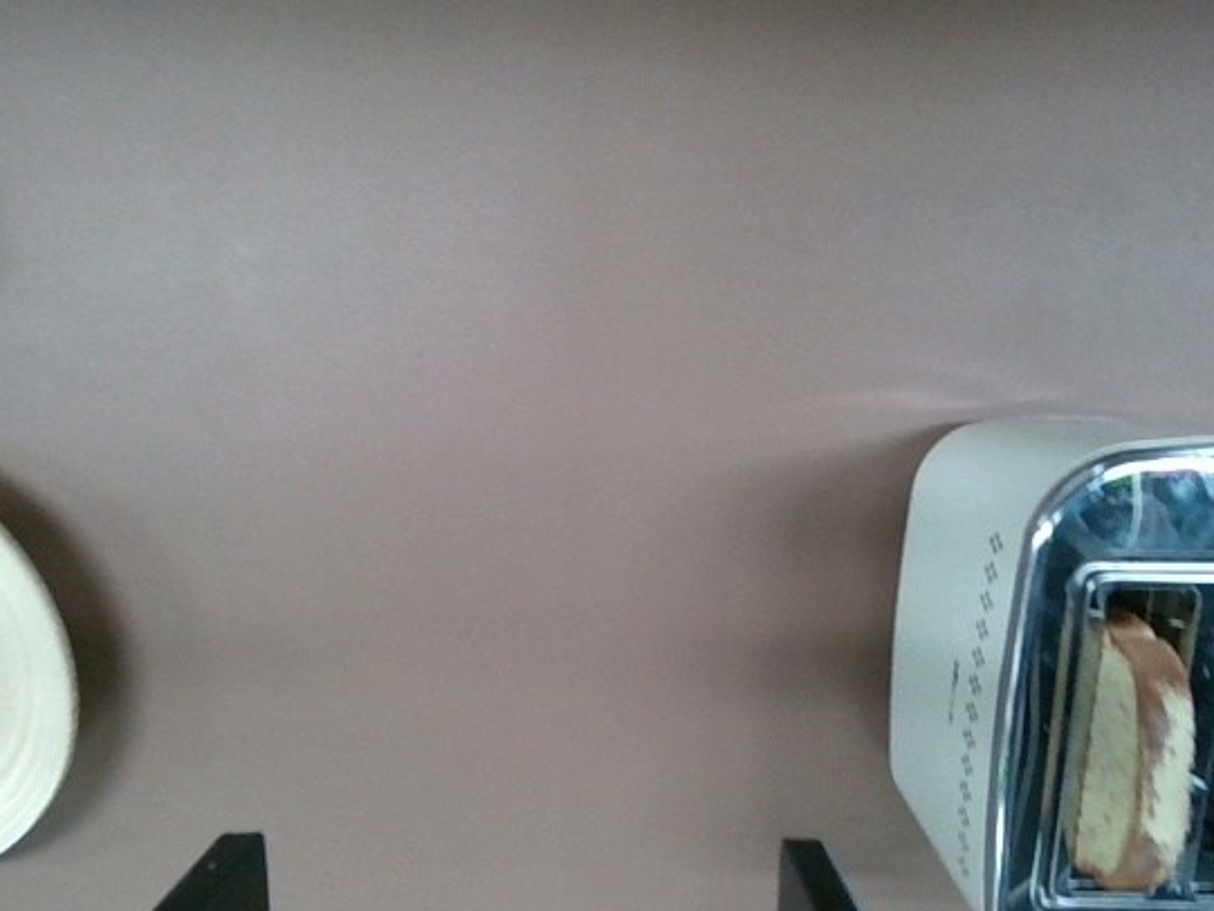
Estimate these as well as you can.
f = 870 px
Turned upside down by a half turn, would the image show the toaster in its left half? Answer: yes
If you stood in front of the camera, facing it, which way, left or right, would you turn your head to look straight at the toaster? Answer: left
